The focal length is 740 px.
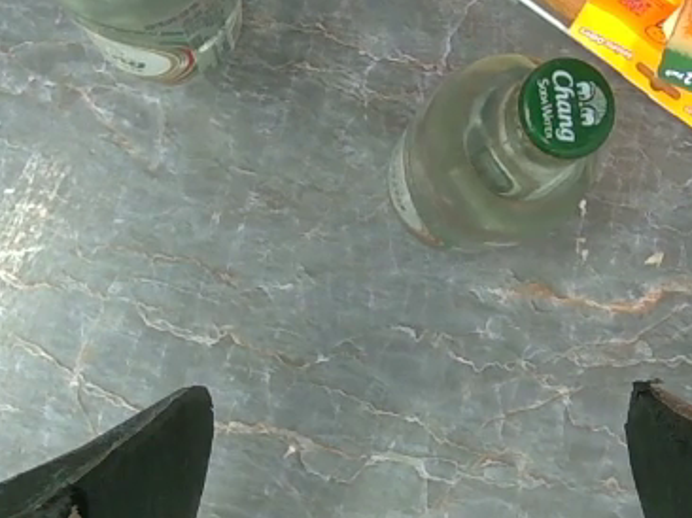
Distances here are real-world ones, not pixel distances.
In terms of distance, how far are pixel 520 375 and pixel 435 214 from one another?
0.133 metres

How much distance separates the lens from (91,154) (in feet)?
1.156

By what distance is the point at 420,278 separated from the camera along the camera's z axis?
35.8cm

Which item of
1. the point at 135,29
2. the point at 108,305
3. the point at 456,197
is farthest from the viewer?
the point at 108,305

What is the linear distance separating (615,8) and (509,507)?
24.6cm

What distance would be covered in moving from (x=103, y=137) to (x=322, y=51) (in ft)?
0.354

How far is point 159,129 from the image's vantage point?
35.5 cm

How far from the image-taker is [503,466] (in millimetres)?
357

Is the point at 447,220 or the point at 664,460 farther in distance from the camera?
the point at 447,220

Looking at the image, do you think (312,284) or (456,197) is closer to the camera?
(456,197)

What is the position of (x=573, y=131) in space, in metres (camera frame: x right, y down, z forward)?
(0.060, -0.034, 0.192)

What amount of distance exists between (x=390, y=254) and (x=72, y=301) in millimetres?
147

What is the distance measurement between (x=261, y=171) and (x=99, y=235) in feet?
0.259

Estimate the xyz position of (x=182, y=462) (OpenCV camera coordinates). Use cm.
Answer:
(-2.9, 3.6, 13.3)

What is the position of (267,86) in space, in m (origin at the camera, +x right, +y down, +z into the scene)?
(-0.036, -0.080, 0.358)

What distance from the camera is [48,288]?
0.349 m

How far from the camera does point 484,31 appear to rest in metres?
0.365

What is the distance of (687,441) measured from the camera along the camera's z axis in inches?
4.35

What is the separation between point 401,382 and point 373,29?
17.0cm

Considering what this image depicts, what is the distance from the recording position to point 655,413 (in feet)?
0.417

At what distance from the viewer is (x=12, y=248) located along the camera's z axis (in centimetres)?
34.9

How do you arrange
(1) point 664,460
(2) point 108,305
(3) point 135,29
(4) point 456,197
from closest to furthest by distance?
(1) point 664,460 → (4) point 456,197 → (3) point 135,29 → (2) point 108,305
